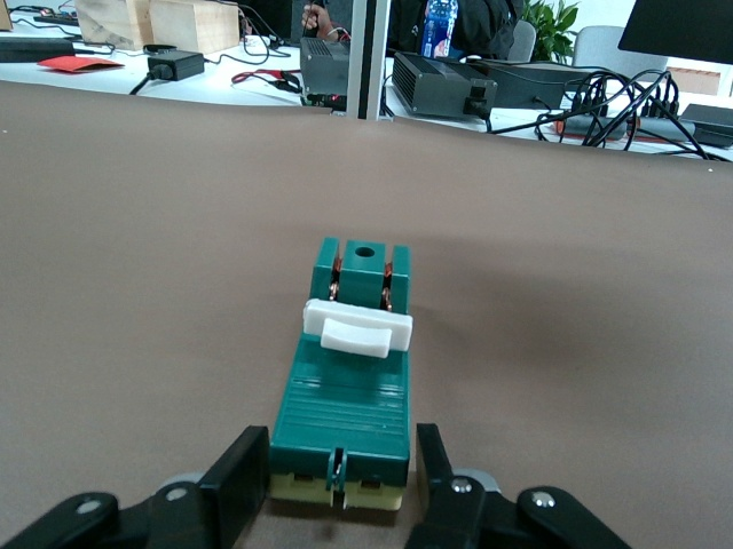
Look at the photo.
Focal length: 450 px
Operator: Gripper-frame vertical error to the white lever?
Robot: The white lever is 4.7 cm up.
Operator: Gripper-frame vertical error to the switch?
Robot: The switch is 2.5 cm up.
Operator: How far does the switch sit to either side of the jaws?
Robot: Approximately 0.4 cm right.
Operator: How far left/right must the TCP travel to sit in line with the white lever?
Robot: Maybe 0.6 cm right.
Operator: distance from camera to the white lever?
Robot: I'd say 14.6 cm.
